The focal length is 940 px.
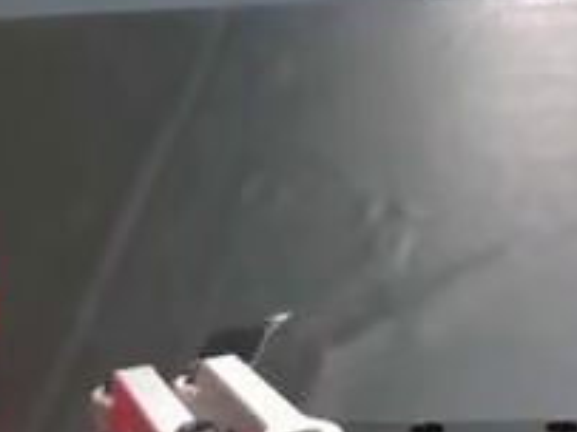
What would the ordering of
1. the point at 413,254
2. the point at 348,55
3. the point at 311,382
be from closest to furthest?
the point at 311,382 < the point at 413,254 < the point at 348,55

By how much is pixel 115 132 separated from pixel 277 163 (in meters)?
0.10

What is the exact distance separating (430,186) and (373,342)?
104 mm

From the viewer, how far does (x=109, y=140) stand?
503 mm

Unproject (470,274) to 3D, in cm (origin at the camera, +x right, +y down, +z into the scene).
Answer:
(7.3, 2.3, 37.2)

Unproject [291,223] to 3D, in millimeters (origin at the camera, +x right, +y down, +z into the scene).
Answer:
(3, 2, 419)

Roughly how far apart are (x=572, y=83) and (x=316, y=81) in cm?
14.3

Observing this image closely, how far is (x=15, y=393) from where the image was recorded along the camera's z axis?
1.165 feet

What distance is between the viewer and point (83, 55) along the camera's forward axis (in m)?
0.60

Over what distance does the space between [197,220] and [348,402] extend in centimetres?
13.6

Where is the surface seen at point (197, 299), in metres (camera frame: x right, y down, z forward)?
(-0.034, 0.032, 0.384)

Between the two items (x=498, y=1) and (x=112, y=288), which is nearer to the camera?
(x=112, y=288)

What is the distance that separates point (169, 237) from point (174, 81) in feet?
0.51

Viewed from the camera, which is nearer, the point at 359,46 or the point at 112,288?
the point at 112,288

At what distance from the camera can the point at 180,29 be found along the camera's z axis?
0.61 m

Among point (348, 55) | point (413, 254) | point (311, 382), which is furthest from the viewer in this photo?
point (348, 55)

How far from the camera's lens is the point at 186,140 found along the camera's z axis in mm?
493

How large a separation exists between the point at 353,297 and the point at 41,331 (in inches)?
4.72

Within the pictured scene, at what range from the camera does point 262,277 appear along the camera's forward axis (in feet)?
1.28

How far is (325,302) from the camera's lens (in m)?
0.37

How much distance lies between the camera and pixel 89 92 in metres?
0.56

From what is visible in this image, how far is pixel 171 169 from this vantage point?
1.541 feet

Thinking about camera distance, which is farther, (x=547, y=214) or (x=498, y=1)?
(x=498, y=1)
